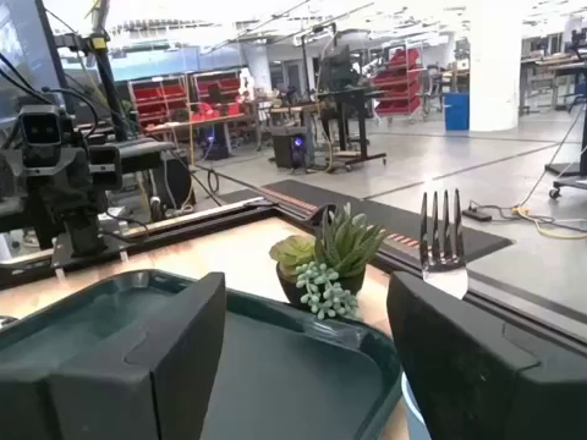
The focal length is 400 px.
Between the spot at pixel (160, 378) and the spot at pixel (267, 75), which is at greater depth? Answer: The spot at pixel (267, 75) is the more distant one.
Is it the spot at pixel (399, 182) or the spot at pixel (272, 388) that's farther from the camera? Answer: The spot at pixel (399, 182), by depth.
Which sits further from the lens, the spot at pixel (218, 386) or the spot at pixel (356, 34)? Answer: The spot at pixel (356, 34), by depth.
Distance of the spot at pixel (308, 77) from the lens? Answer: I'd estimate 4.51 meters.
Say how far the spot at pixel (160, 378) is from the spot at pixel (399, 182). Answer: Just about 3.49 meters.
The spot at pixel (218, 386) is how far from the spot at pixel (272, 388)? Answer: Around 0.05 meters, point to point.
